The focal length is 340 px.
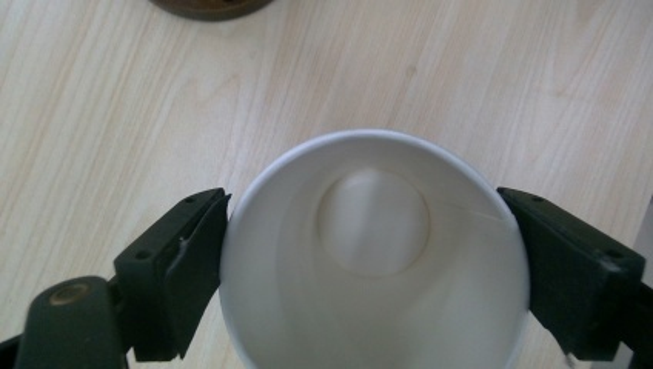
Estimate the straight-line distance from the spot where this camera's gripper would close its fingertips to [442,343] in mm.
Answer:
48

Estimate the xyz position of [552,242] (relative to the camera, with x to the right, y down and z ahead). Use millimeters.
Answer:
(47, 12, 69)

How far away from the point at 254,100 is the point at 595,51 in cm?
18.9

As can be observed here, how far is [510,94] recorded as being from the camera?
0.181 meters

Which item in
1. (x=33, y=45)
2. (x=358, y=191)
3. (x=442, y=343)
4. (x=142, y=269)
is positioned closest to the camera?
(x=142, y=269)

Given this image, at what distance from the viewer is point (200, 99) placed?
0.175 metres

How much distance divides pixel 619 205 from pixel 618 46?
0.288ft

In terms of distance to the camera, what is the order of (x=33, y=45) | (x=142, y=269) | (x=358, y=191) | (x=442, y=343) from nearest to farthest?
(x=142, y=269) → (x=442, y=343) → (x=358, y=191) → (x=33, y=45)

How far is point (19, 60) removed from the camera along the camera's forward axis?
6.77 inches

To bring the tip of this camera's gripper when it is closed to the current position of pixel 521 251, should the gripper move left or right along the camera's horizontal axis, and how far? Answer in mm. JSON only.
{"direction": "right", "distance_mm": 35}

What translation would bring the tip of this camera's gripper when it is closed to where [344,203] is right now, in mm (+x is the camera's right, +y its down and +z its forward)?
(-2, 1, 33)

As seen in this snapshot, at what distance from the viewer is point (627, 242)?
0.604ft

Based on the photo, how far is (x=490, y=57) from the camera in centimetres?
18.1

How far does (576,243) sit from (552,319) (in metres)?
0.019

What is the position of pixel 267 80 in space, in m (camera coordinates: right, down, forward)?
(-0.032, -0.055, 0.176)

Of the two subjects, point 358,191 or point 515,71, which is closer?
point 358,191

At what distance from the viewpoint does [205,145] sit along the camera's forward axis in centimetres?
17.6

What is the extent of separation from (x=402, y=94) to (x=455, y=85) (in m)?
0.029

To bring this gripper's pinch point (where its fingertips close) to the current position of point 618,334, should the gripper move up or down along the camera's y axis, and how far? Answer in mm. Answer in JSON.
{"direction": "down", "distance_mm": 20}

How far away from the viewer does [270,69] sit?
17.6 centimetres

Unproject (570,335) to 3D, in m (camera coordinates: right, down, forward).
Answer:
(0.049, 0.030, 0.067)

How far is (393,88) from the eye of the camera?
0.587ft

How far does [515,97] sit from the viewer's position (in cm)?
18.1

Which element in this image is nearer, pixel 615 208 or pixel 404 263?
pixel 404 263

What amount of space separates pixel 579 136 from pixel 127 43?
249mm

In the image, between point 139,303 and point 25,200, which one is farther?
point 25,200

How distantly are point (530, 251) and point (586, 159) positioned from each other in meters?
0.149
